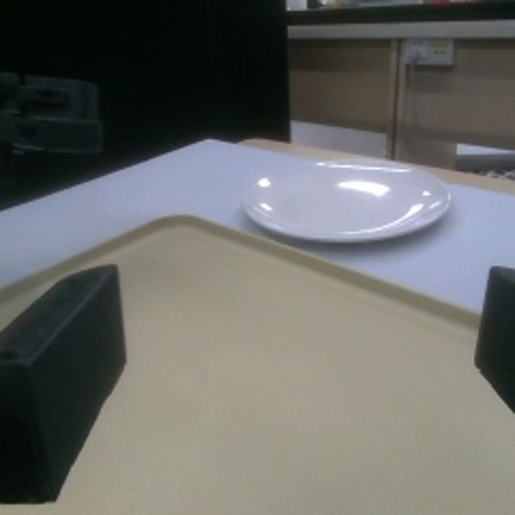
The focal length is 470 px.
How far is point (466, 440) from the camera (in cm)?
23.3
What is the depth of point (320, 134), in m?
2.022
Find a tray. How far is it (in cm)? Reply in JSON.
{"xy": [275, 365], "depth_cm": 29.0}
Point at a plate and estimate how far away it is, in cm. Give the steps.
Location: (350, 198)
Edge pixels: (243, 202), (449, 202)
Size in the image = 449 − 243 = 206 px
True size ≈ 20.1 cm
Depth = focal length × true size ÷ size in the image = 470 × 20.1 ÷ 206 = 45.9 cm
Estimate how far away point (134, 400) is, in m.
0.273
